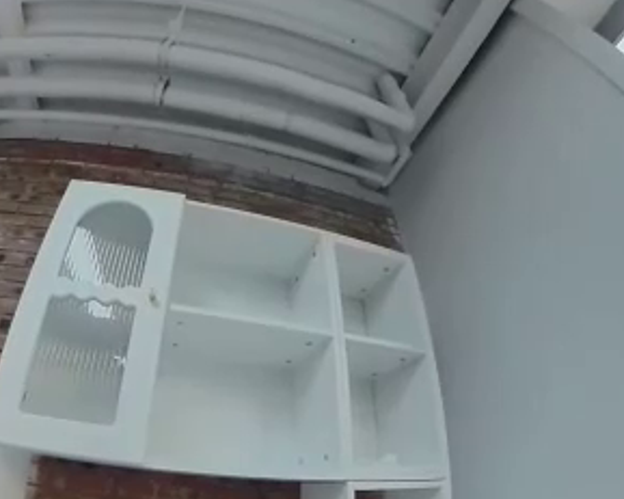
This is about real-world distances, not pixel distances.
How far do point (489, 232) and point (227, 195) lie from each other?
1022 mm

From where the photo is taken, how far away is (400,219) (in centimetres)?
178.3

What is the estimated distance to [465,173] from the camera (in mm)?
1440

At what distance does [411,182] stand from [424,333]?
104.3cm

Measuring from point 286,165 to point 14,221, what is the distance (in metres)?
1.261

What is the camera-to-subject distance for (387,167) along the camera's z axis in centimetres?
165.7

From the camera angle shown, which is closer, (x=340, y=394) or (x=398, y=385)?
(x=340, y=394)

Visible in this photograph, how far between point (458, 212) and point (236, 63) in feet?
3.356

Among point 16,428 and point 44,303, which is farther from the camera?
point 44,303

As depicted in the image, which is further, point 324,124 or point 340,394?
point 324,124

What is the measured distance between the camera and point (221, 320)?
26.67 inches

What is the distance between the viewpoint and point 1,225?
2.819 feet

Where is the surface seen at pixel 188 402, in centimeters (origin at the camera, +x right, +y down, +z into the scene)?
(-30.3, 38.4, 72.1)

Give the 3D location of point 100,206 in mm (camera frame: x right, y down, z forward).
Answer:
(-492, -131, 694)

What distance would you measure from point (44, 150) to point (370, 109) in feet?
4.565

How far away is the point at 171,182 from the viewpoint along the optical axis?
1.317 m

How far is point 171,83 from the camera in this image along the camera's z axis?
4.106ft

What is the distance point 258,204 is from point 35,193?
0.918m

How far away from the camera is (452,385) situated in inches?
44.95

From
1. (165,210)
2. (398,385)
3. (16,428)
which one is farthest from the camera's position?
(398,385)

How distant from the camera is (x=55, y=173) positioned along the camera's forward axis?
3.633 ft

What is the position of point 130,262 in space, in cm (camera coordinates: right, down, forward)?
(-38.2, 1.2, 63.4)

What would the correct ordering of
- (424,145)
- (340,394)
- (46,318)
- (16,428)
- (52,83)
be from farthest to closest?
(424,145), (52,83), (340,394), (46,318), (16,428)
